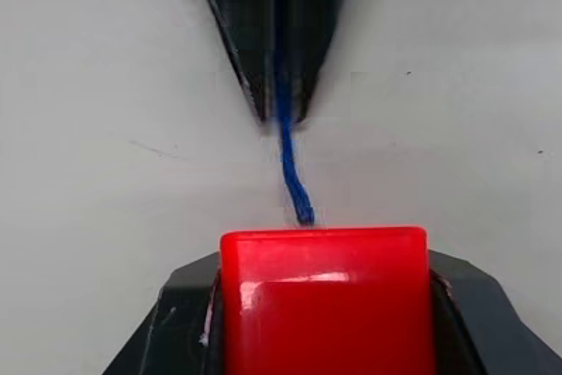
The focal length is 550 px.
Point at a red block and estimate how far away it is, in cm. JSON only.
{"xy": [327, 313], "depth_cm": 7.7}
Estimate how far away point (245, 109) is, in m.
0.112
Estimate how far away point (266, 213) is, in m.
0.106
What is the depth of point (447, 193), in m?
0.108
